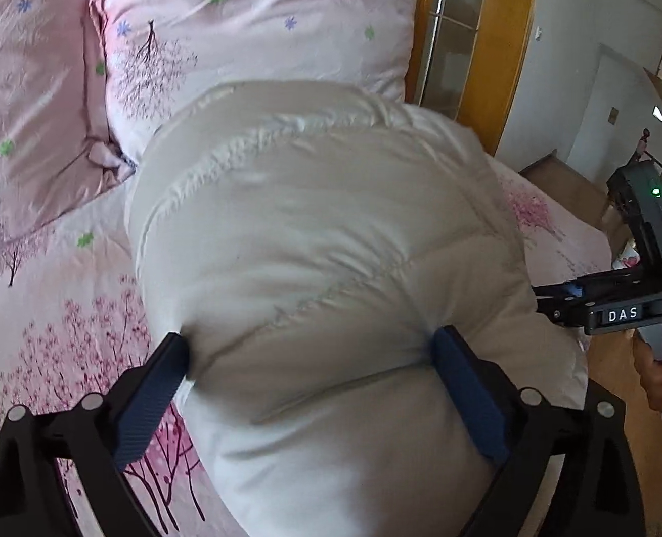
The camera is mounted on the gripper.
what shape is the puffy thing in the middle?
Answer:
it's a rounded, bulging bundle that's a bit like an egg.
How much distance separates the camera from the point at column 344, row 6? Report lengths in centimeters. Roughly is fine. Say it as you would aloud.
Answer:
thirty-four centimetres
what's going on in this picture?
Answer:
a gripper with two dark jaws is at a puffy off-white padded bundle on a bed with pink tree-print bedding, with another black device and part of a hand at the right.
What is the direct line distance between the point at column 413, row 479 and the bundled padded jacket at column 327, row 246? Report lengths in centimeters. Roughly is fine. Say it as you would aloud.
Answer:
nine centimetres
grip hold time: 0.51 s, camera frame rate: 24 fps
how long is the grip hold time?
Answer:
the grip hold time is 0.51 s.
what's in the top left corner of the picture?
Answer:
a pink pillow
